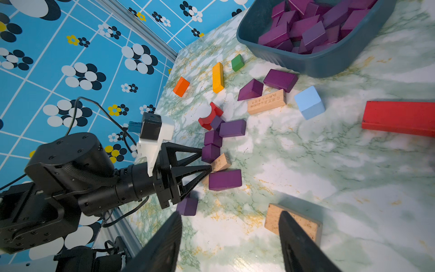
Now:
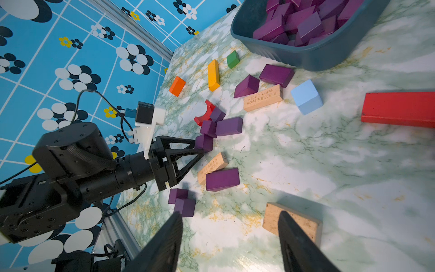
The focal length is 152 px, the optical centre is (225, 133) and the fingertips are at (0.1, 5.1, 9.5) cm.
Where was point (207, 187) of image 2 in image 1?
[210, 186]
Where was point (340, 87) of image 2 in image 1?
[342, 94]
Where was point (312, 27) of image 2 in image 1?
[317, 36]
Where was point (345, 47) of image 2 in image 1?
[348, 56]
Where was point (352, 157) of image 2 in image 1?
[352, 162]
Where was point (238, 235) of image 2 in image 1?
[239, 234]
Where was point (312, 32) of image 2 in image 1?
[316, 40]
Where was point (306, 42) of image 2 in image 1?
[310, 49]
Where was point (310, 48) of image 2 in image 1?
[314, 56]
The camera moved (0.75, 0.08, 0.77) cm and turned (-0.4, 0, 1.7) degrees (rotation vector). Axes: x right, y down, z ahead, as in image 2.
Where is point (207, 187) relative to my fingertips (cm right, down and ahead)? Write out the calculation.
Same point in image 1: (210, 186)
Lens distortion: small
With the camera's turn undone = (210, 186) rotated by (0.4, 0, -1.7) degrees = (212, 185)
Shift in x = 212 - 207 = 5 px, too small to triangulate
Depth by eye ≈ 27.5 cm
Right of the camera ≈ -3.3 cm
Down from the camera ≈ 9.2 cm
From the fingertips = (right, down, depth) - fingertips = (-3.3, 9.2, 27.5) - (0.1, 5.1, 9.5) = (-3.4, 4.1, 18.0) cm
Would closing now pinch that exact spot? no
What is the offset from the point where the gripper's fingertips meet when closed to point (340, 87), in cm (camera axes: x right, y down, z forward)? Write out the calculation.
Same point in image 1: (342, 94)
Lens distortion: small
With the camera's turn undone = (342, 94) rotated by (0.4, 0, -1.7) degrees = (341, 89)
Shift in y = 89 - 87 = 2 px, too small to triangulate
Depth by eye ≈ 21.2 cm
Right of the camera ≈ 15.9 cm
Down from the camera ≈ -5.9 cm
From the fingertips = (right, down, depth) - fingertips = (15.9, -5.9, 21.2) - (0.1, 5.1, 9.5) = (15.8, -11.0, 11.7) cm
Would closing now pinch that exact spot? no
